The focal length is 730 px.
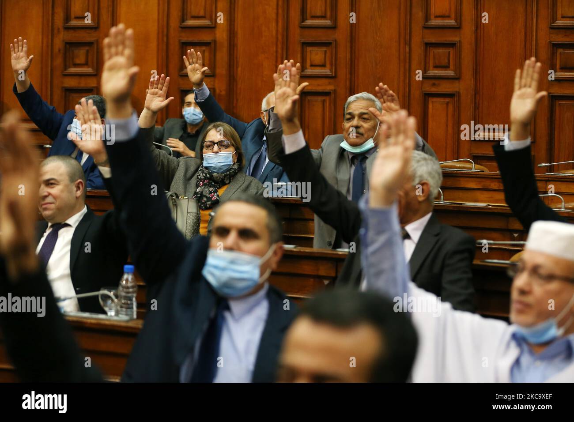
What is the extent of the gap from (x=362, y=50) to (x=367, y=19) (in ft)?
0.86

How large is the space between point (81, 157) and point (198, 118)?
1.08 metres

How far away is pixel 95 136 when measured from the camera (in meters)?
2.64

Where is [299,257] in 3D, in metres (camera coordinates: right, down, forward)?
(0.05, 0.20, 3.15)

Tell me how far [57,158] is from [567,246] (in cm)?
242

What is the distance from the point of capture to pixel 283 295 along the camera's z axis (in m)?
2.09

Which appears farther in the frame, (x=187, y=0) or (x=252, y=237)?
(x=187, y=0)

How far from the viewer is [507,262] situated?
2.86m

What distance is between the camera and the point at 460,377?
1.88 m

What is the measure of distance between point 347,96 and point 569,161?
6.18ft

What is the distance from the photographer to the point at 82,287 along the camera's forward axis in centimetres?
306

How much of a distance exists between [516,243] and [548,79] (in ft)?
9.37

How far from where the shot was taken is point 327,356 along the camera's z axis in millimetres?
1127

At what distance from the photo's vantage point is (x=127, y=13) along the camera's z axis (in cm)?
650

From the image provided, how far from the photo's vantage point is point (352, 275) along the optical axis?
2.55m

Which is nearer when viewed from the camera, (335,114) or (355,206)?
(355,206)

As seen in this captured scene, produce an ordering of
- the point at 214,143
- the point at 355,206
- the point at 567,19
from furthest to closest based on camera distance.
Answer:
the point at 567,19 > the point at 214,143 > the point at 355,206

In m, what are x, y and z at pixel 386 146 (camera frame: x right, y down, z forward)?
(0.24, -0.15, 1.74)

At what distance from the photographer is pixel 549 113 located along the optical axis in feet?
19.8

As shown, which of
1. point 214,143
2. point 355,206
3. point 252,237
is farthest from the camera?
point 214,143

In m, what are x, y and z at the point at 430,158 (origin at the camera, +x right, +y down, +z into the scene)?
(0.58, -0.21, 2.94)

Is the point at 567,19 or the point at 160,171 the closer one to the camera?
the point at 160,171

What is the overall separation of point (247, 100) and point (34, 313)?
5.14m
